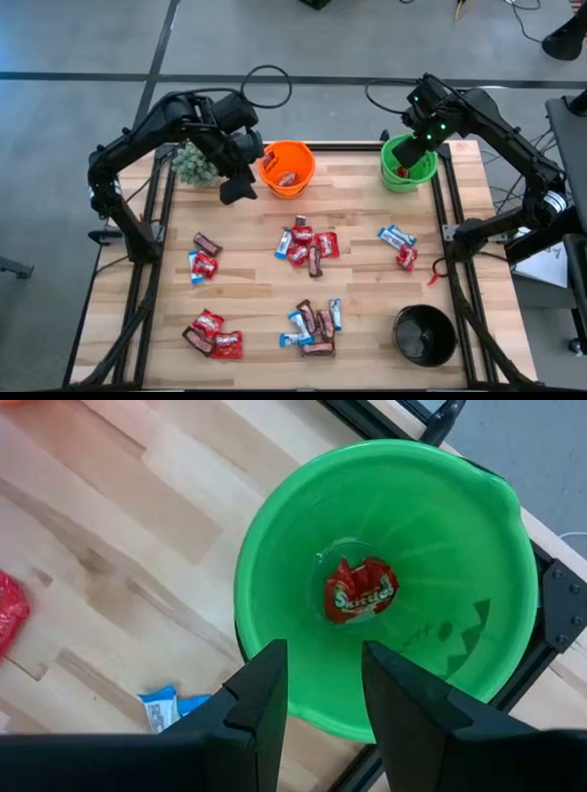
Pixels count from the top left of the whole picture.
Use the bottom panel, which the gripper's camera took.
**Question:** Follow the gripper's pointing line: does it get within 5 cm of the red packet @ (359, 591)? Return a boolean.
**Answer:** False

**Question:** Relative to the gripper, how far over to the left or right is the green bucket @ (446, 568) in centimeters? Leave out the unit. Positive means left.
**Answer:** -9.9

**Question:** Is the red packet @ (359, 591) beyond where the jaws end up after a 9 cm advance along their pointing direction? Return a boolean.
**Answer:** True

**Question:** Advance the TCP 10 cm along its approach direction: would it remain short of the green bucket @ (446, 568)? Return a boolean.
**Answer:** True

